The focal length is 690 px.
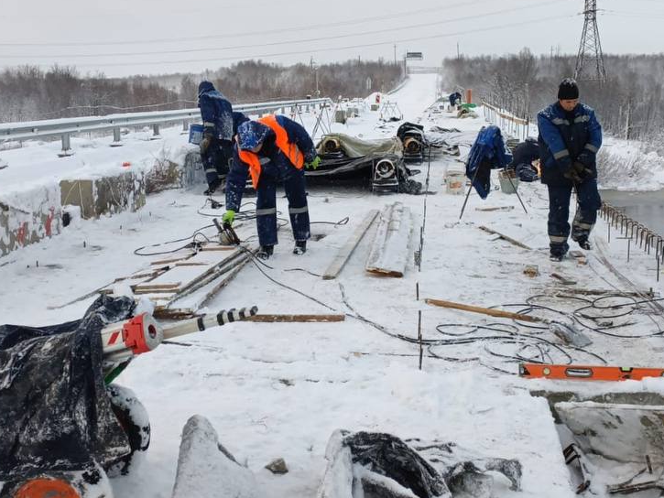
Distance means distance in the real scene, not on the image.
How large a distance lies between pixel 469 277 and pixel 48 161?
7.04 metres

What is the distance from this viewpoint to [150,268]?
7.15 meters

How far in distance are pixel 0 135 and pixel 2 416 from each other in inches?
294

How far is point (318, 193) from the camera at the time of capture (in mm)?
12501

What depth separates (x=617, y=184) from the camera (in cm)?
2656

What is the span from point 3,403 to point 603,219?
427 inches

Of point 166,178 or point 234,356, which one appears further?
point 166,178

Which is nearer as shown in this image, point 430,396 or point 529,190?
point 430,396

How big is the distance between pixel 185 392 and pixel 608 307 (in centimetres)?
396

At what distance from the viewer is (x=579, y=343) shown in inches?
207

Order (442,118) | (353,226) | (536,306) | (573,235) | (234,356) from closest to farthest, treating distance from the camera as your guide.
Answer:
(234,356) < (536,306) < (573,235) < (353,226) < (442,118)

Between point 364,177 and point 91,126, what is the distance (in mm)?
4856

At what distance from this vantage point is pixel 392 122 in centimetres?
2354

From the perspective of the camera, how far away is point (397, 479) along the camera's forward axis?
114 inches

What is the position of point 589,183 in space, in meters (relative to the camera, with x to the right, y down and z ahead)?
(2.85, -0.73, 7.56)

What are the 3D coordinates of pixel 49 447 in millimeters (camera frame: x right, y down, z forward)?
(-962, 675, 2385)

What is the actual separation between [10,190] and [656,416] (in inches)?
259

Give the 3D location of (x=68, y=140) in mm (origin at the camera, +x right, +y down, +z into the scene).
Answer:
(-4251, -1755, 11109)

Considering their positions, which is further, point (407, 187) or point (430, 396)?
point (407, 187)

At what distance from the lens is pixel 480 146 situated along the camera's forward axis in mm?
9095

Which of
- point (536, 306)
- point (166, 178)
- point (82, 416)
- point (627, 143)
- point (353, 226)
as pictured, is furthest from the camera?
point (627, 143)

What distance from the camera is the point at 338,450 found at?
2.73 m

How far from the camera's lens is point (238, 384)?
4.18m
